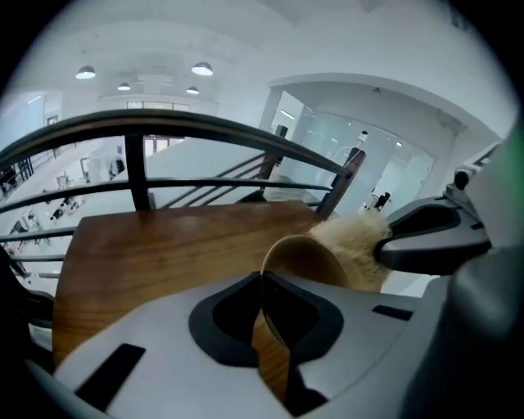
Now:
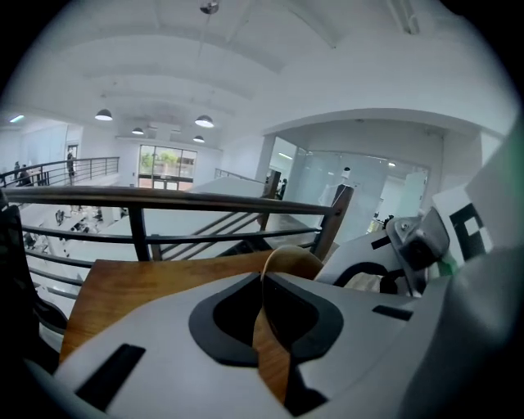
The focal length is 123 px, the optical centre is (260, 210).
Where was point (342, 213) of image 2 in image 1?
[351, 177]
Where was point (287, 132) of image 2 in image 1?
[297, 87]
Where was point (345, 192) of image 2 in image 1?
[358, 156]
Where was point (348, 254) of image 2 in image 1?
moved
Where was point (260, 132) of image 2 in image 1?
[266, 83]
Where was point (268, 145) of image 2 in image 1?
[274, 99]
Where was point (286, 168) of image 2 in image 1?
[289, 128]
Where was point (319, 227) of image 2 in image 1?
[330, 186]
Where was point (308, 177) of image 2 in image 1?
[311, 140]
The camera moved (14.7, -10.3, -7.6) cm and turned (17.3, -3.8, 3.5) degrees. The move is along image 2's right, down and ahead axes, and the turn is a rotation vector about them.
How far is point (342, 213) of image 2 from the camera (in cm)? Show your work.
In image 1: (351, 177)
Lens distortion: too large to triangulate
Depth by eye: about 121.8 cm
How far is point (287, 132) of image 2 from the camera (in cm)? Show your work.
In image 1: (297, 87)
Lens distortion: too large to triangulate
Depth by eye: about 309.4 cm
